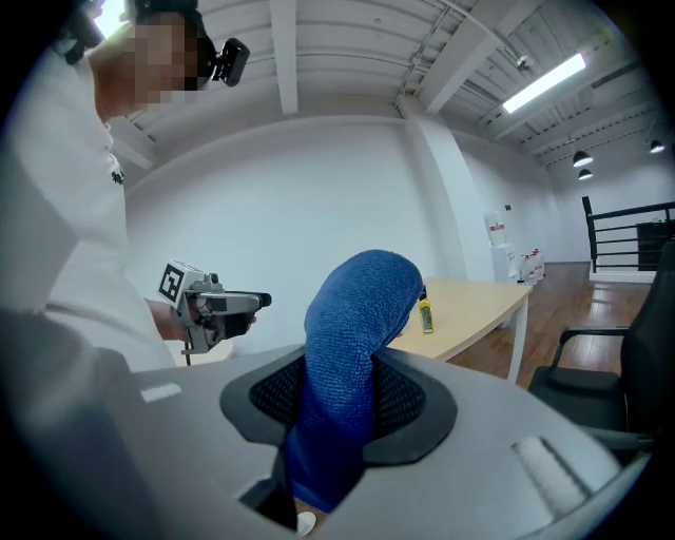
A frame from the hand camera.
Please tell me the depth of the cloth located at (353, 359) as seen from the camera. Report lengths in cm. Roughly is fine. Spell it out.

eight centimetres

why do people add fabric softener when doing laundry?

it makes clothes feel softer and helps cut down on static.

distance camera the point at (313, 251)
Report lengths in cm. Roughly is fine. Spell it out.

one hundred thirty-five centimetres

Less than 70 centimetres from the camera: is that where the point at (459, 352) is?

yep

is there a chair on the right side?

yes, a black one

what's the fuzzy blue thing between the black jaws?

a folded cloth or towel

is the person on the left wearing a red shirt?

no, their shirt is white.

